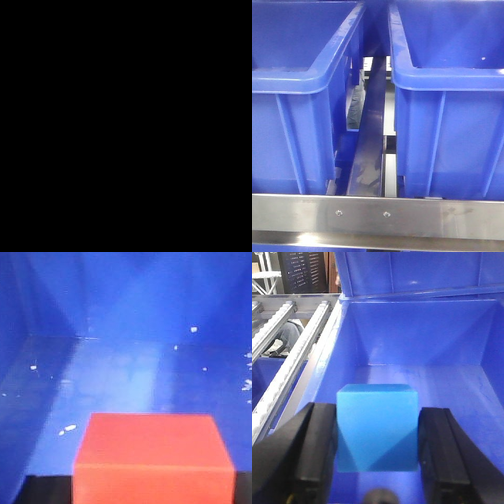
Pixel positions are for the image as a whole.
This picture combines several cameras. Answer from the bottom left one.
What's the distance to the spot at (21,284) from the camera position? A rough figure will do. ~593 mm
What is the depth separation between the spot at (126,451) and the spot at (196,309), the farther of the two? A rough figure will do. ~477 mm
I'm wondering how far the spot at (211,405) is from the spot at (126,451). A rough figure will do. ~425 mm
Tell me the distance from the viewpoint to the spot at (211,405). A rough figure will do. ~519 mm
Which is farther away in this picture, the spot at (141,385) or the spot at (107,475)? The spot at (141,385)
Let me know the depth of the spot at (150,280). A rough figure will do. ~568 mm
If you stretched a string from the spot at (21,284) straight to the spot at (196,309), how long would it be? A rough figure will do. ~224 mm
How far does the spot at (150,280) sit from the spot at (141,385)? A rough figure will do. ~132 mm
